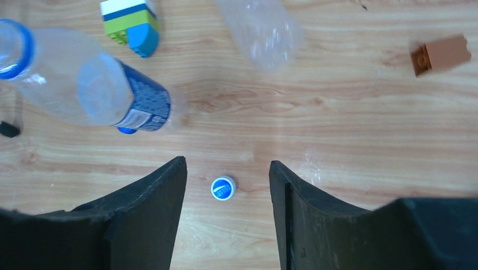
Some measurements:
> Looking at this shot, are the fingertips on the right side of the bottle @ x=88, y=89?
yes
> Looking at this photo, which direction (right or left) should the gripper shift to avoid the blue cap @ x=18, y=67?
right
